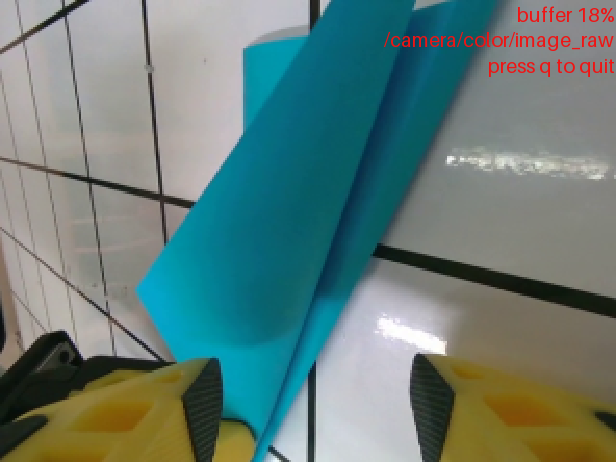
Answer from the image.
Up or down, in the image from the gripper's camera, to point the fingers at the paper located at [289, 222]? up
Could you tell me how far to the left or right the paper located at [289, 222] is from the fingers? 0.6 cm left
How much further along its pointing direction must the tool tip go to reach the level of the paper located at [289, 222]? 1.7 cm
